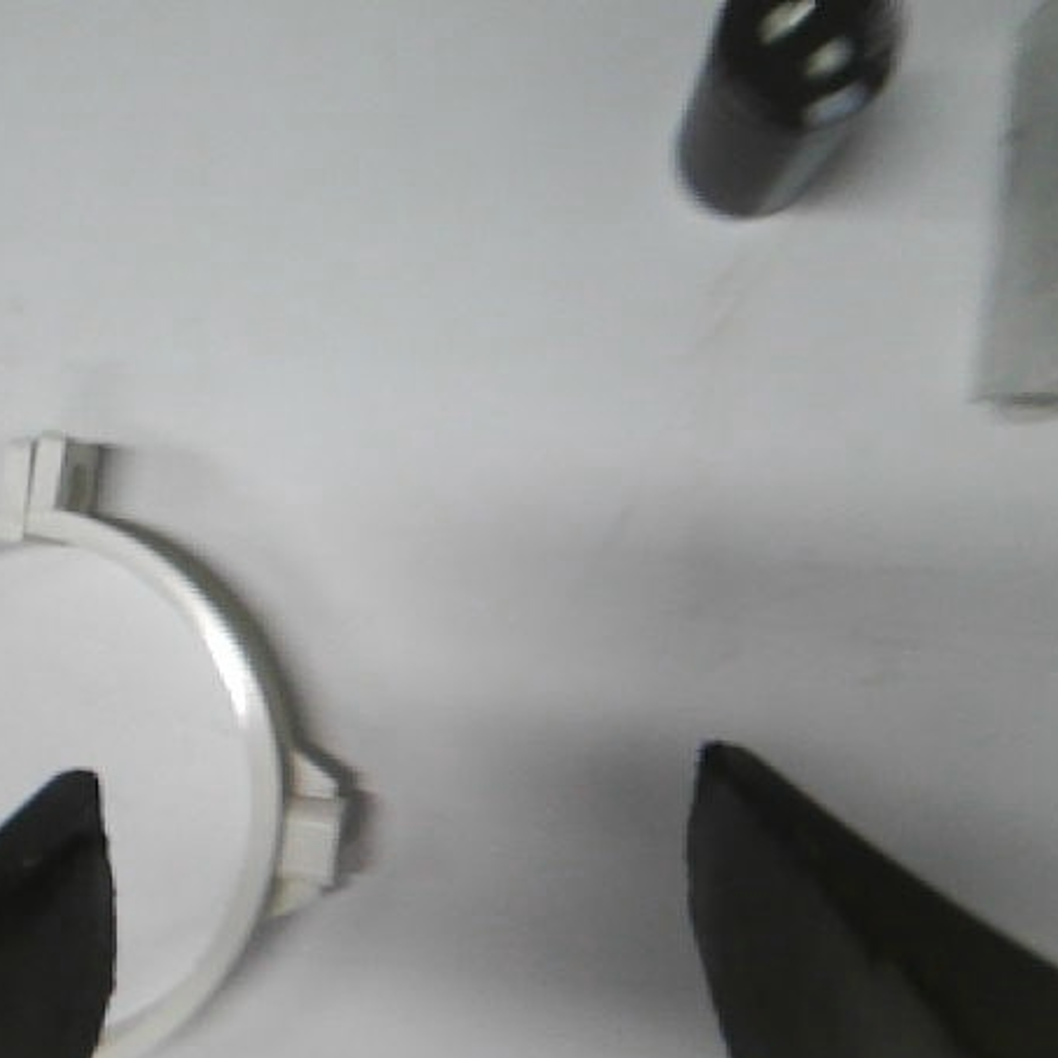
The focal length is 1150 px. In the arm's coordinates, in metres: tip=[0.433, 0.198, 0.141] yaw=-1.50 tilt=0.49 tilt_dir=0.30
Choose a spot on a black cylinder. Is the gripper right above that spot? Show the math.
Black cylinder: pixel (795, 71)
Going straight down, the gripper lands at: (486, 755)
Gap right in the picture ≈ 0.057 m
Gap up in the picture ≈ 0.113 m
Picture right, in the arm's axes = (cos(yaw), sin(yaw)) = (cos(-1.50), sin(-1.50)) = (0.071, -0.997)
Picture up, in the arm's axes = (-sin(yaw), cos(yaw)) = (0.997, 0.071)
Move = gap right * picture right + gap up * picture up = 0.057 * (0.071, -0.997) + 0.113 * (0.997, 0.071) = (0.117, -0.049) m
Target = tip + move = (0.433, 0.198) + (0.117, -0.049) = (0.550, 0.149) m
Length of the move = sqrt(0.117^2 + (-0.049)^2) = 0.127 m
Lined up (within 0.02 m)? 0.127 >= 0.02, so no
